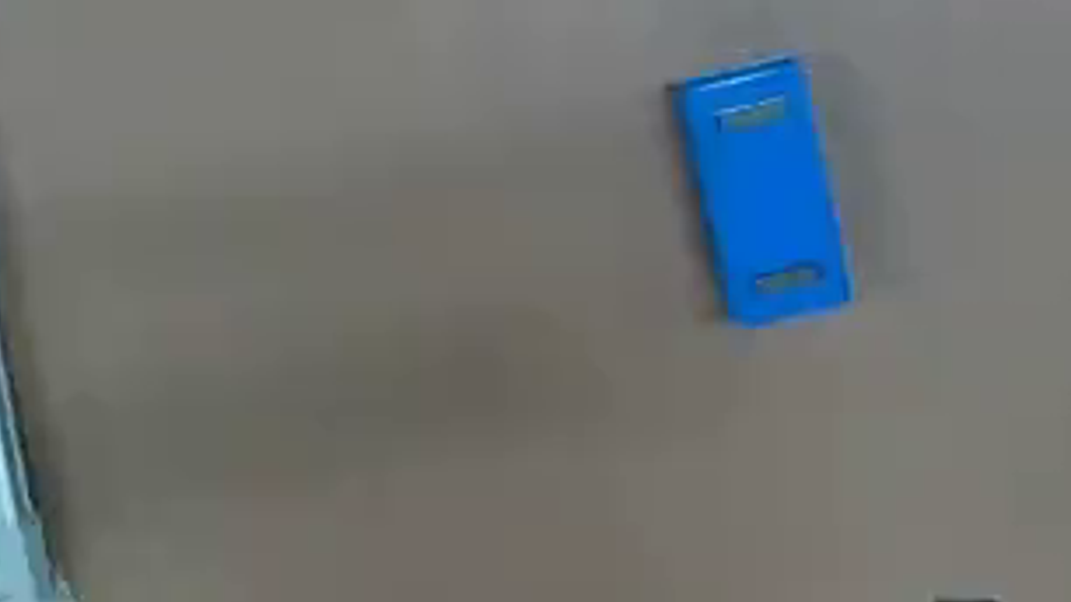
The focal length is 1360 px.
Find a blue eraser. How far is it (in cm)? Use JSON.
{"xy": [743, 117], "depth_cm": 56.7}
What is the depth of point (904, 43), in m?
0.592
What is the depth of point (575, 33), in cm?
59.4
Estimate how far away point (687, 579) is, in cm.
62.5
